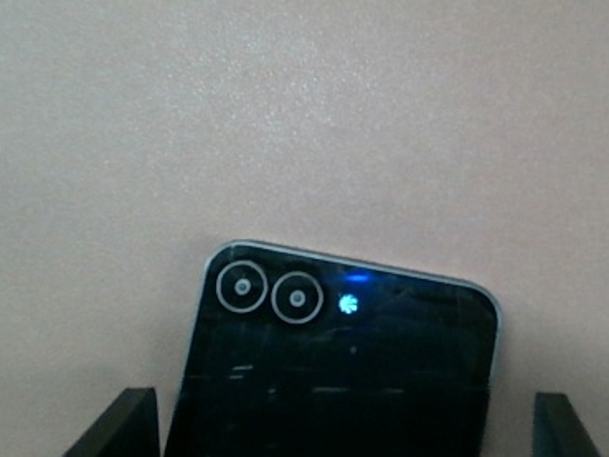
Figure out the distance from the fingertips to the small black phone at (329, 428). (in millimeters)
13 mm

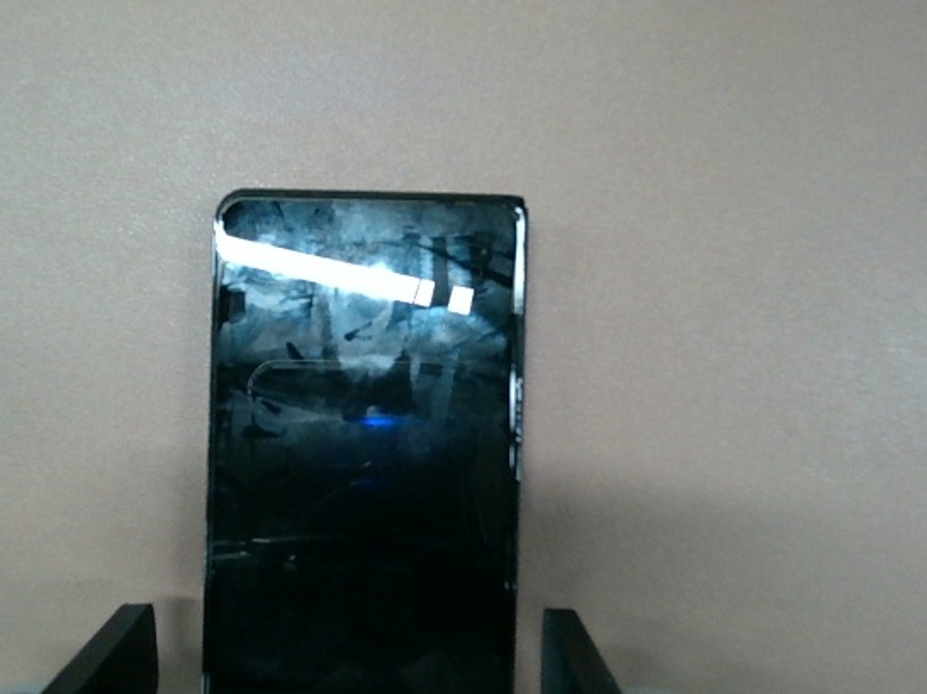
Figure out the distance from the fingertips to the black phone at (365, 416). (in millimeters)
55 mm

